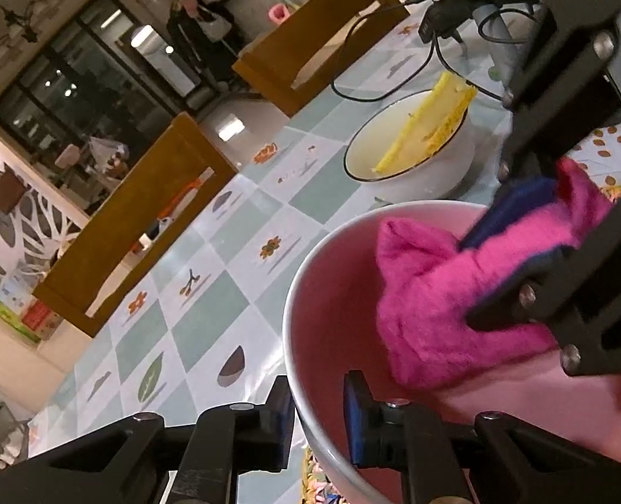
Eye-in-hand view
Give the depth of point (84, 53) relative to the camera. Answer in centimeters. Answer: Roughly 410.2 cm from the viewpoint.
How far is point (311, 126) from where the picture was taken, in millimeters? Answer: The depth is 632 mm.
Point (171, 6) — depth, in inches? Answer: About 155.7 in.
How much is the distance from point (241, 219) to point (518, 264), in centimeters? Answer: Roughly 46.4 cm in a straight line.
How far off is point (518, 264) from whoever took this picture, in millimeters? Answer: 143 mm, roughly.
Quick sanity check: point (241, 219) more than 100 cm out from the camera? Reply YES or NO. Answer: NO
